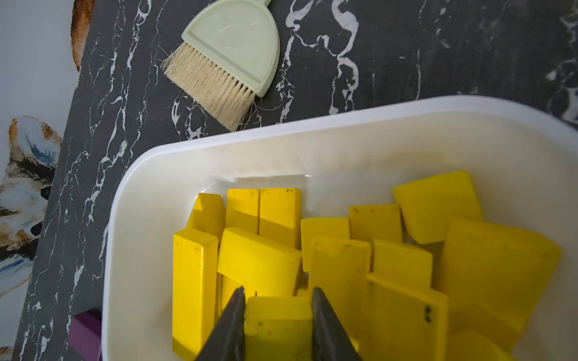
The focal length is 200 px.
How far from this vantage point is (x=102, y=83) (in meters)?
0.276

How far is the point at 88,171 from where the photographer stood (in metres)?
0.267

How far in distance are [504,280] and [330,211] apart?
8.6cm

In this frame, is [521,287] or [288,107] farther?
[288,107]

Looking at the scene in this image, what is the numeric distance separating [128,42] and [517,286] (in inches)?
15.98

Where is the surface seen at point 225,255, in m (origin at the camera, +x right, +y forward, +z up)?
(-0.038, 0.141, -0.047)

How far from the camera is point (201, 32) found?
0.684ft

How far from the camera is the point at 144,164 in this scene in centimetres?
13.9

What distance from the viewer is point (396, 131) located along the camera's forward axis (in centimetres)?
9.1

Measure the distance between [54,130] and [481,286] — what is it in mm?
544

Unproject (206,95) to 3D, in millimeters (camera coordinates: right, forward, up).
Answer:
(-72, 196, 79)

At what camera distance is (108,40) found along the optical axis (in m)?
0.281

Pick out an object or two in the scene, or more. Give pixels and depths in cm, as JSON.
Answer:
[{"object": "white bin", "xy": [218, 144], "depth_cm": 11.5}]

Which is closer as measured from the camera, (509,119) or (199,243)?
(509,119)

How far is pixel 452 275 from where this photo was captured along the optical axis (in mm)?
95

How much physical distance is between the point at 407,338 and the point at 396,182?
81mm

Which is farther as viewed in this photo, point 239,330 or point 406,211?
point 406,211

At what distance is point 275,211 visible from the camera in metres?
0.141
